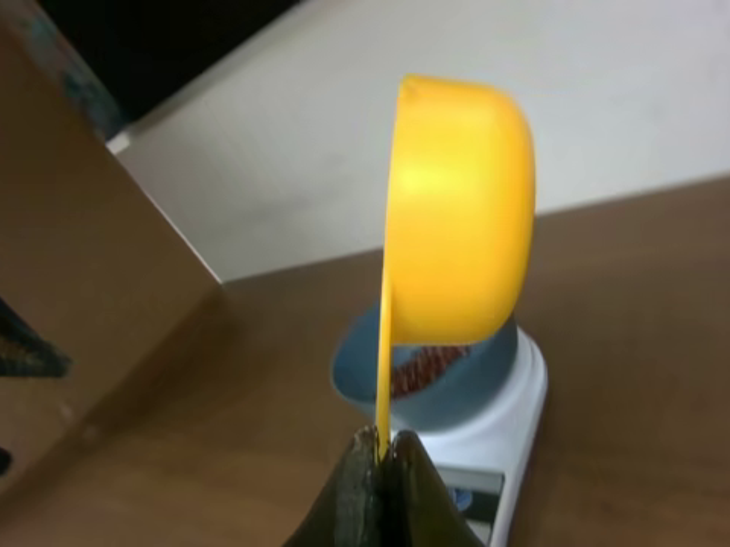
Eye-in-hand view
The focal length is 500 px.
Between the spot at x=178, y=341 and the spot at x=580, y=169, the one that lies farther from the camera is the spot at x=178, y=341.
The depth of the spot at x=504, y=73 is 23.5 in.
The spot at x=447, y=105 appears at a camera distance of 4.2 in.
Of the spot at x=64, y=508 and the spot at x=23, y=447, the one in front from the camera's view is the spot at x=64, y=508.
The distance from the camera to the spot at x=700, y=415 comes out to 13.2 in.
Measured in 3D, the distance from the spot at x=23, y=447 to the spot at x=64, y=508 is 9.6 in.
